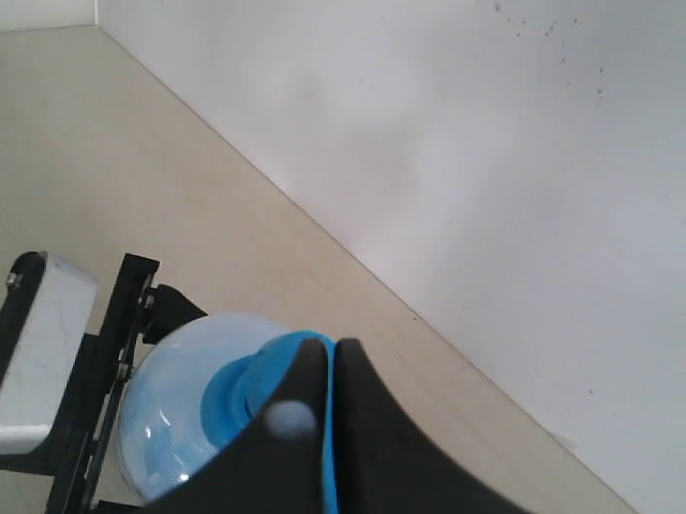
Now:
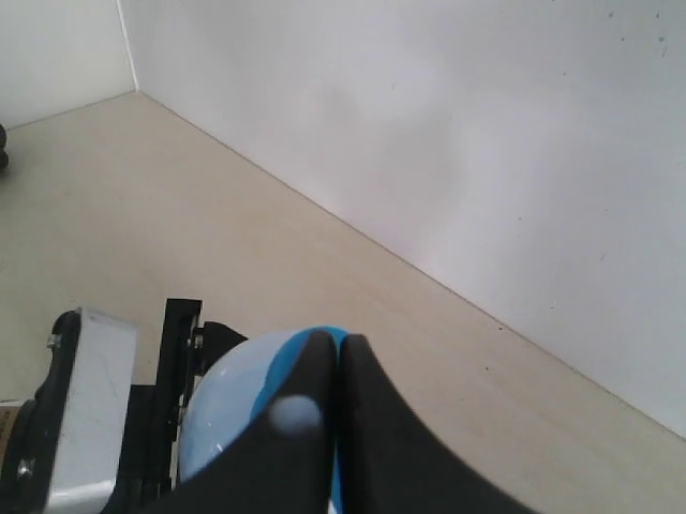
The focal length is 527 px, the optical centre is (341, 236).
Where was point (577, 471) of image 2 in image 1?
hidden
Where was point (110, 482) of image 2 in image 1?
[47, 426]
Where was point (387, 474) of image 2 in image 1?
on the gripper
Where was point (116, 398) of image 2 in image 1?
[63, 347]
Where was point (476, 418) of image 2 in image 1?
hidden
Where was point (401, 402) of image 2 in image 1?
on the gripper
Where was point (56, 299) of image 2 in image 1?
out of view
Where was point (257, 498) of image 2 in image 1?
on the gripper
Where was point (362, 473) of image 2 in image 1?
on the gripper
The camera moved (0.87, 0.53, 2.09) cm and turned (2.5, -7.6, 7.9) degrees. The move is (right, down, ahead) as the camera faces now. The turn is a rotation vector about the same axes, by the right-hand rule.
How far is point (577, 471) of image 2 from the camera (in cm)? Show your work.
Match in image 1: hidden, so can't triangulate
Estimated depth ≈ 34.7 cm
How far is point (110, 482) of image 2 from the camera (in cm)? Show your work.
Match in image 1: (47, 426)
Lens distortion: small
Without the rotation = (47, 426) rotated by (-2.5, 7.6, -7.9) degrees = (157, 473)
Shift in x = 157 - 110 = 47 px
Pixels from centre = 157 - 341 = -184 px
Depth = (focal length · move right - pixels from centre · move ahead) / shift = (527 · 0.87 - (-184) · 2.09) / 47 = (458.49 - (-384.56)) / 47 = 843.05 / 47 = 17.9 cm
